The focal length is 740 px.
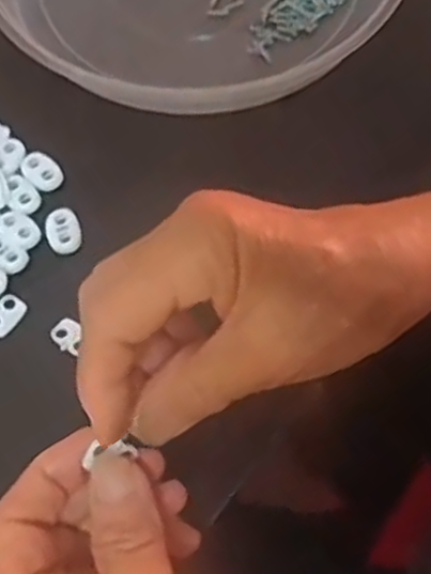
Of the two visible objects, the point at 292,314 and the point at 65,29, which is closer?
the point at 292,314

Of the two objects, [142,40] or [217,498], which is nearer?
[142,40]

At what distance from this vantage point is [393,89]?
16.81 inches

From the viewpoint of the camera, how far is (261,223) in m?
0.22

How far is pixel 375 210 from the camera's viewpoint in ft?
0.78

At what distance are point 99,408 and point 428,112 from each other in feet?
0.96

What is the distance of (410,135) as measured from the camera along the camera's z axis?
43.2 centimetres

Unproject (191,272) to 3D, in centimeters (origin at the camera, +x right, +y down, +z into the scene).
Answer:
(-0.7, -0.5, 21.6)

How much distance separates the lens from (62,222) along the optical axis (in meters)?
0.35

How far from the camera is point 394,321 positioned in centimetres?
22.7

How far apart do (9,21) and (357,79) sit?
0.20 meters

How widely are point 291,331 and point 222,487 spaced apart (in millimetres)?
619

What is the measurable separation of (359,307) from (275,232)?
3.4 cm

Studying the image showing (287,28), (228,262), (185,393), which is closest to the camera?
(228,262)

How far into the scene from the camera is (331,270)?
0.22m

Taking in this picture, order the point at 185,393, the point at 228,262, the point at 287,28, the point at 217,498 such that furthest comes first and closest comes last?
the point at 217,498, the point at 287,28, the point at 185,393, the point at 228,262

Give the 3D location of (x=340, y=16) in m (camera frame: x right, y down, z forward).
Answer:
(0.068, -0.148, 0.392)

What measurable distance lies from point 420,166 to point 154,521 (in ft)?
0.93

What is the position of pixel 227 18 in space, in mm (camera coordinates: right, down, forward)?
(6, -148, 397)

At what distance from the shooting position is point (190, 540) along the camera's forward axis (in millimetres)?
271

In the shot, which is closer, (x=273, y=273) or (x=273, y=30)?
(x=273, y=273)

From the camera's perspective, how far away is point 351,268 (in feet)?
0.72

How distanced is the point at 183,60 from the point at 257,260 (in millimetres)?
214
